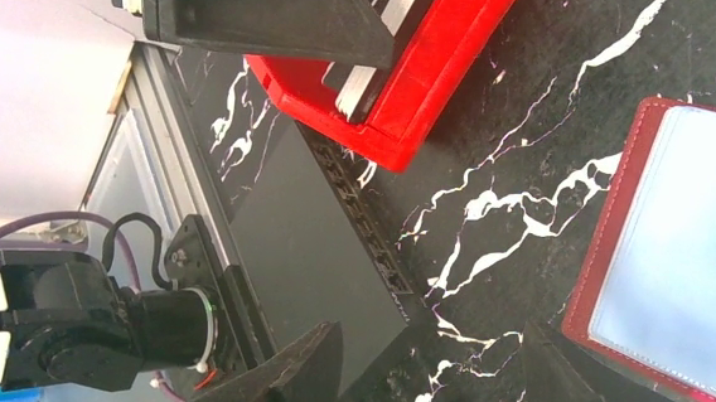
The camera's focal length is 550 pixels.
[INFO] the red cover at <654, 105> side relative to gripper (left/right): right
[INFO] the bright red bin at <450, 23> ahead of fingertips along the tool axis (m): 0.147
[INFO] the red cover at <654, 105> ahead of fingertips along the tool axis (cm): 10.2
